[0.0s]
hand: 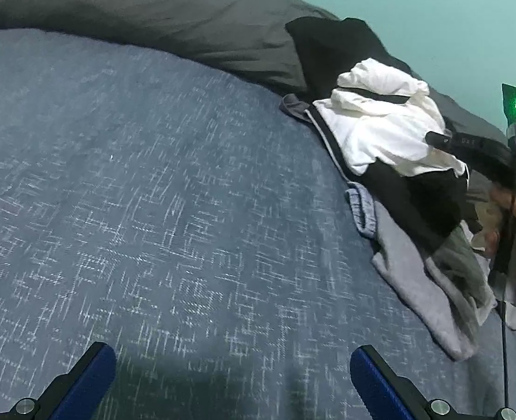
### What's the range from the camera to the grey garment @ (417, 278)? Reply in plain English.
It's about 11.3 in away.

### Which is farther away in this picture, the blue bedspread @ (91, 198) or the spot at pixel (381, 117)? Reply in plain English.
The spot at pixel (381, 117), by depth.

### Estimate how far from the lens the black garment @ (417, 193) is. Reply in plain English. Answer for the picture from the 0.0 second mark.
13.6 in from the camera.

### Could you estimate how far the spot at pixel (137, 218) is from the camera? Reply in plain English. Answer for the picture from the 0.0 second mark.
7.7 in.

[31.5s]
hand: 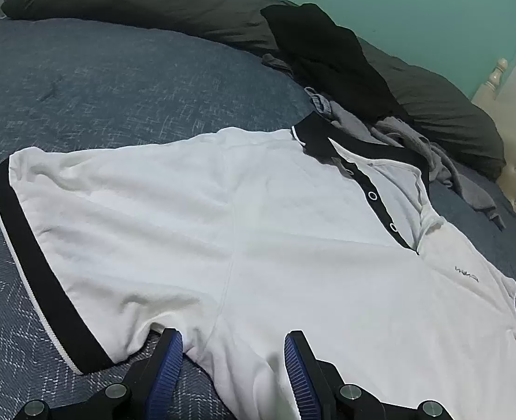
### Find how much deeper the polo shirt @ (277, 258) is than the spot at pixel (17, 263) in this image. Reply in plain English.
2.9 in more distance.

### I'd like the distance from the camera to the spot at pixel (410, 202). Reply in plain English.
The depth is 14.1 in.

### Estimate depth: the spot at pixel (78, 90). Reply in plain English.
Roughly 10.4 in from the viewpoint.

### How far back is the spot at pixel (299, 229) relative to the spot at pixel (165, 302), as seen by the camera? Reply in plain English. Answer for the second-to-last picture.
4.1 in behind.

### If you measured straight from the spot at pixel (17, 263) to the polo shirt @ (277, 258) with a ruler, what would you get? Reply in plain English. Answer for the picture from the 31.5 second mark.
About 6.1 in, straight-line.

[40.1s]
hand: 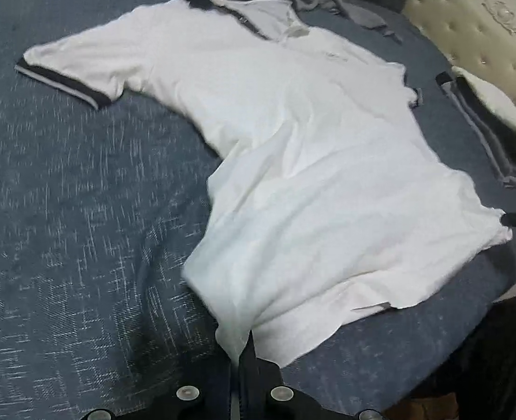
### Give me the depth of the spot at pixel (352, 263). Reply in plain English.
Estimated at 8.6 in.

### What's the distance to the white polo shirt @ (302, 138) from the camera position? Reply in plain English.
Depth: 12.8 in.

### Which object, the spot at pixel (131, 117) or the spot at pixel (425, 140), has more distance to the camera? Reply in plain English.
The spot at pixel (425, 140) is deeper.

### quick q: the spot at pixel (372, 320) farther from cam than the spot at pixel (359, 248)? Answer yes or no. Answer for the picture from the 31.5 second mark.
no

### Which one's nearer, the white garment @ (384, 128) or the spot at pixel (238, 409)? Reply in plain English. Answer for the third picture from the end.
The spot at pixel (238, 409) is closest.

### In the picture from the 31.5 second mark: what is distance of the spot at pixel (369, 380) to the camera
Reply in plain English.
It's roughly 5.7 in from the lens.

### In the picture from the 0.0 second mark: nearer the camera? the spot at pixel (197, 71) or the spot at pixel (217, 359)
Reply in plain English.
Looks like the spot at pixel (217, 359).

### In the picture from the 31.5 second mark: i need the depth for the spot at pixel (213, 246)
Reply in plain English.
I'd say 6.5 in.

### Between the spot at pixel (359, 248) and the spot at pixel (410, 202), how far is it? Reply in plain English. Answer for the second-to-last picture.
About 7.8 in, straight-line.

